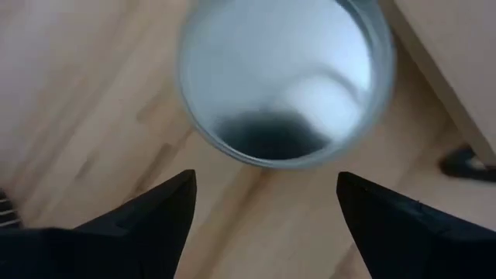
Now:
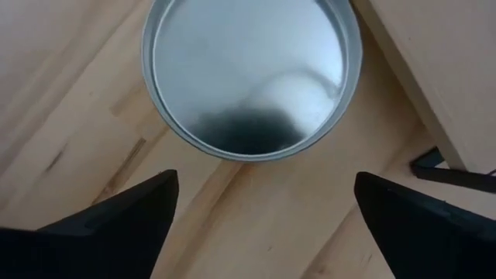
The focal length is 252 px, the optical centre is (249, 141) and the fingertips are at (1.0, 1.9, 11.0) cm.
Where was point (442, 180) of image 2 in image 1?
[473, 176]
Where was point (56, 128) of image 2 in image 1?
[86, 137]
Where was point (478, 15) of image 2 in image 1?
out of view
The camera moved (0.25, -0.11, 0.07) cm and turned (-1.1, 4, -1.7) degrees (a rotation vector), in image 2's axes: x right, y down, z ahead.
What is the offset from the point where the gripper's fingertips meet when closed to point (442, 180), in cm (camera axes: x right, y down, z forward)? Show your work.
Same point in image 1: (473, 176)
Lens distortion: small
Corrected for the turn = (473, 176) rotated by (1.1, -4, 1.7) degrees = (442, 175)
Disparity in y = 175 − 180 = -5 px, too small to triangulate
Estimated depth ≈ 15.2 cm
Right of the camera ≈ 11.8 cm
Down from the camera ≈ 2.3 cm
Offset = (right, down, depth) − fingertips = (11.8, 2.3, 15.2) − (1.0, 1.9, 11.0) = (10.8, 0.4, 4.2) cm
Is that point where the fingertips would close? no
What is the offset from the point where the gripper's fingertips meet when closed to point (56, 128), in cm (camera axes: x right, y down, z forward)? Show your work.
Same point in image 1: (86, 137)
Lens distortion: small
Corrected for the turn = (86, 137) rotated by (1.1, -4, 1.7) degrees = (60, 126)
Disparity in x = 60 − 56 = 4 px, too small to triangulate
Estimated depth ≈ 16.5 cm
Right of the camera ≈ -12.9 cm
Down from the camera ≈ -0.9 cm
Offset = (right, down, depth) − fingertips = (-12.9, -0.9, 16.5) − (1.0, 1.9, 11.0) = (-13.9, -2.8, 5.5) cm
Is that point where the fingertips would close? no
